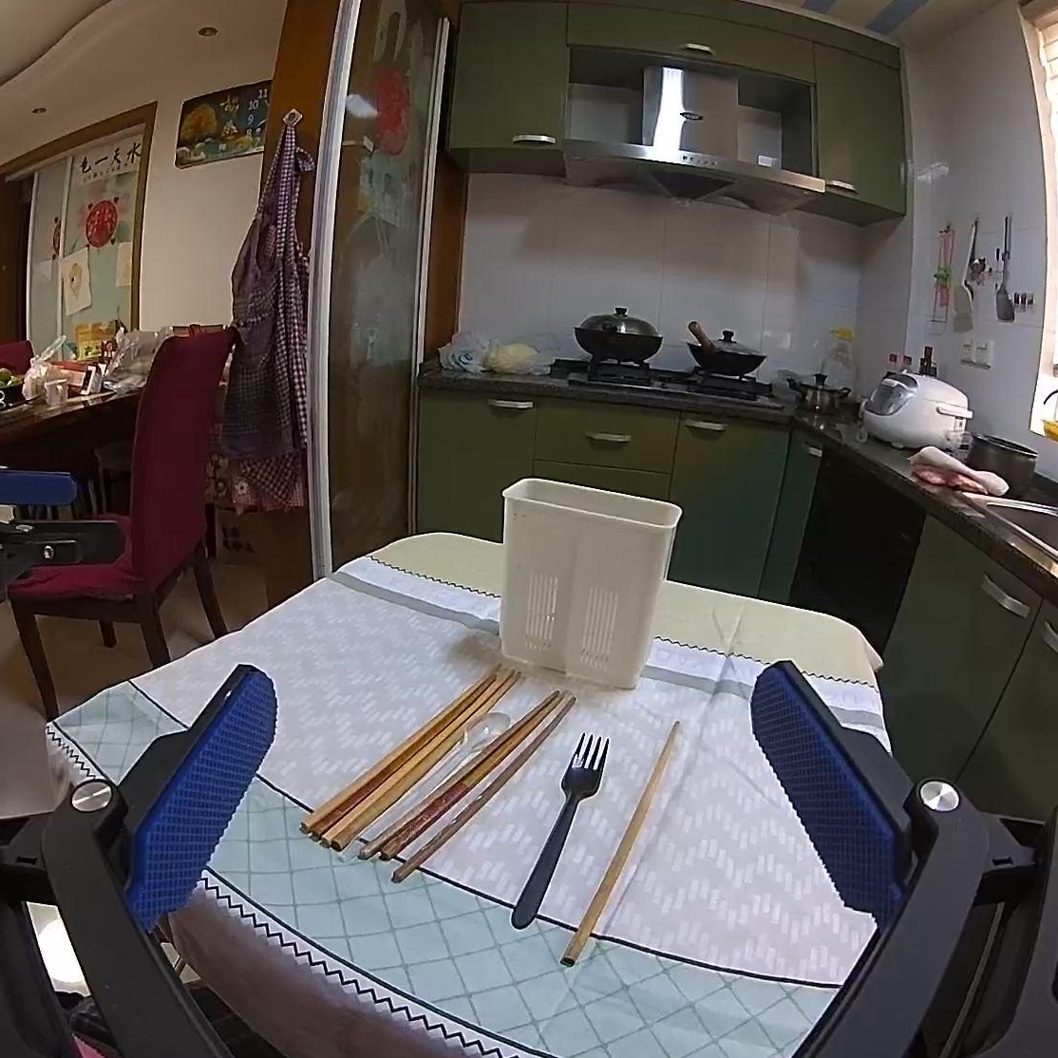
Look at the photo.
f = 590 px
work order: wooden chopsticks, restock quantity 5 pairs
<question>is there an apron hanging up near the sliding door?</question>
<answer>yes, a checkered one</answer>
<question>whats closer to the camera the black fork at pixel (566, 821) or the patterned cloth at pixel (749, 883)
Tell me briefly.</question>
<answer>The patterned cloth, I think.</answer>
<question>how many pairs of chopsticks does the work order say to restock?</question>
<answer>the work order says to restock 5 pairs.</answer>
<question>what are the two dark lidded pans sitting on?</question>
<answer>the gas stove</answer>
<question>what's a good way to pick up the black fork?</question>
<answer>grip it around the middle of the handle</answer>
